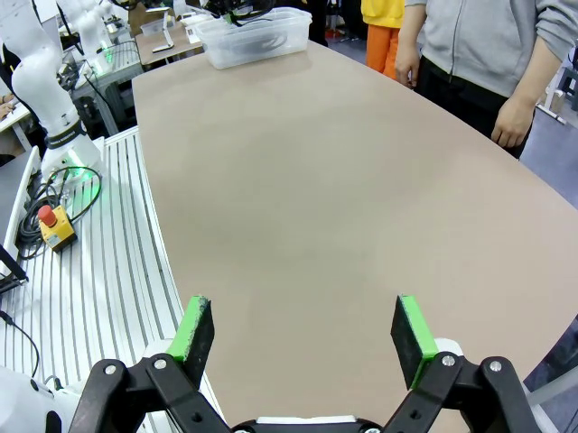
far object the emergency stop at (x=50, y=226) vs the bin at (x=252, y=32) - the bin
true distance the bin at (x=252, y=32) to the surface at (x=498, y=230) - 0.77 m
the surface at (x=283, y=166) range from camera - 0.52 m
